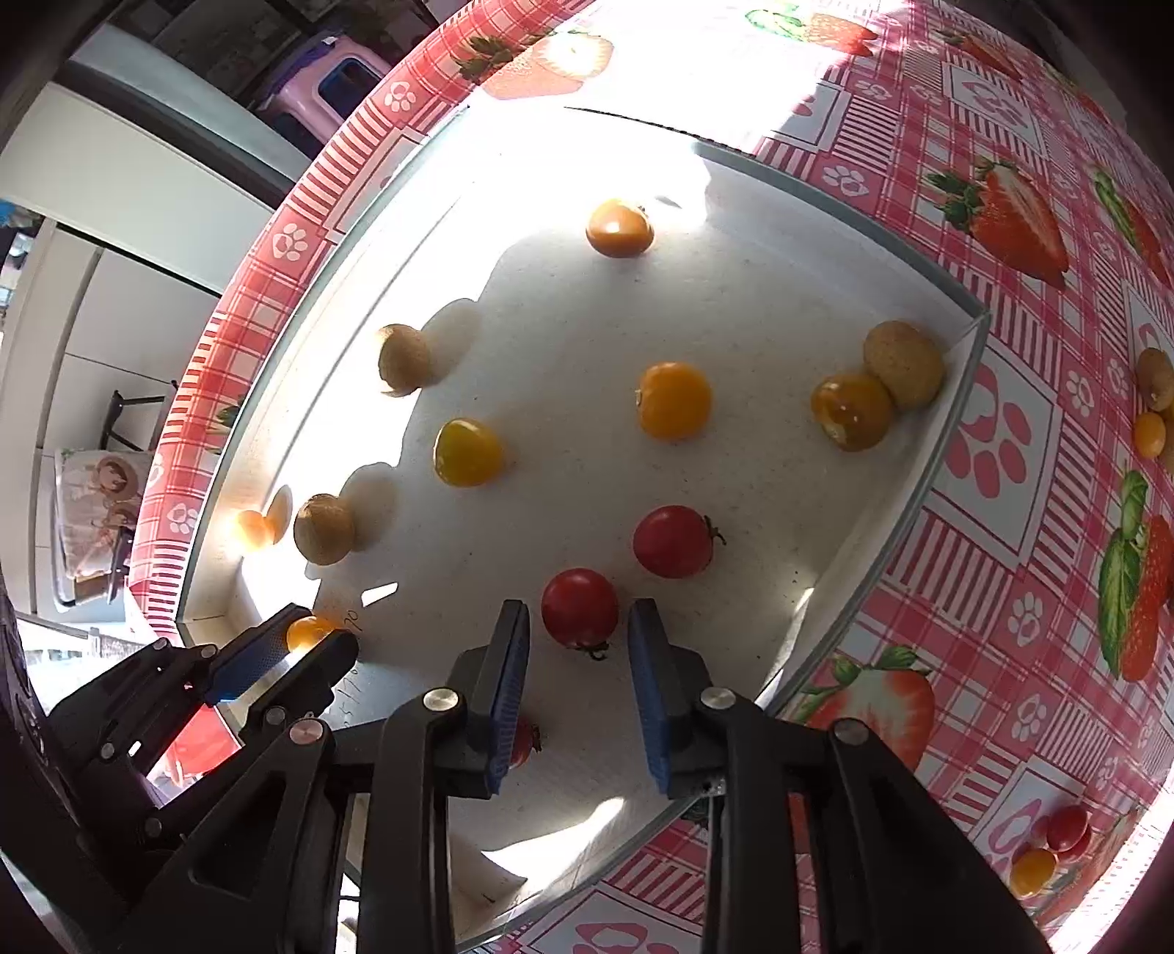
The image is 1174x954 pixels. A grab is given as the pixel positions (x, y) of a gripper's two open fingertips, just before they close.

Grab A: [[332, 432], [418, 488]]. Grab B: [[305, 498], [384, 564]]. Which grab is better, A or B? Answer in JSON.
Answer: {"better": "B", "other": "misses"}

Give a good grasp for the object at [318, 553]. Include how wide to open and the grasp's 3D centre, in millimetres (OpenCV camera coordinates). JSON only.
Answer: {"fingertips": [[339, 593], [343, 467]], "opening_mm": 49, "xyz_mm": [-91, 11, 158]}

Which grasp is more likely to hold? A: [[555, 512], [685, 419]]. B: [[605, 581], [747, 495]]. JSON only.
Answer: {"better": "B", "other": "misses"}

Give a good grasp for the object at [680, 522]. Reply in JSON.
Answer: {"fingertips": [[665, 473], [689, 614]]}

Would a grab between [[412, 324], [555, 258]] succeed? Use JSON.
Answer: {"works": false, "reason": "finger_hits_object"}

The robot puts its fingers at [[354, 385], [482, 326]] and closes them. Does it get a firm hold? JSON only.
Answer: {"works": true}

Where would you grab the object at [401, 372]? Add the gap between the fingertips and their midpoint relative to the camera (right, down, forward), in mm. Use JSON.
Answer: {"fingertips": [[370, 386], [462, 346]], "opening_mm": 43, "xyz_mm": [-60, -50, 154]}

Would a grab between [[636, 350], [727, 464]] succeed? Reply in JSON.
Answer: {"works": true}

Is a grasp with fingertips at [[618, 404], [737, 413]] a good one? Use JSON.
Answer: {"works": true}

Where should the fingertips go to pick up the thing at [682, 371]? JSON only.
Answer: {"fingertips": [[604, 426], [747, 397]]}

